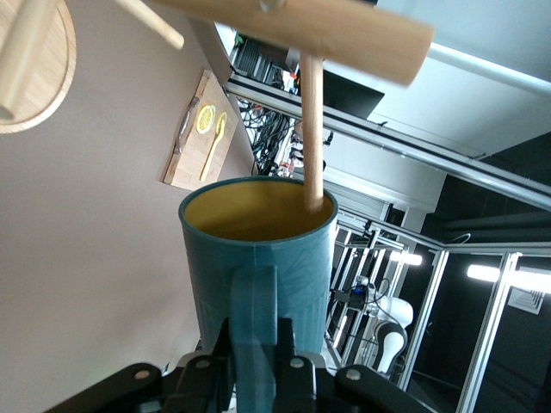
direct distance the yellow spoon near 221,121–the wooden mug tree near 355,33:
708 millimetres
